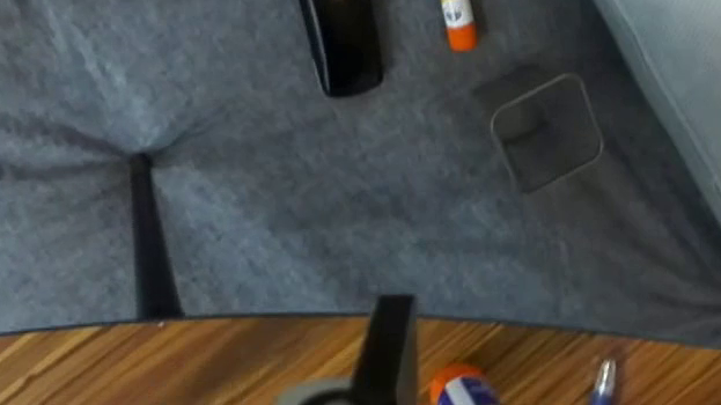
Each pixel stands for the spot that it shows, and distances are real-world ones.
Measure the spot at pixel <612, 258> to the spot at pixel <50, 64>, straight line. Roughly is fine. Write numbers in words. Answer: five hundred eighty-eight millimetres
Where in the image can you see a black case? Answer: <333, 9>
What distance separates the spot at pixel <355, 8> from the camera? Roughly is fine. Write numbers in words. Answer: seven hundred eighty-seven millimetres
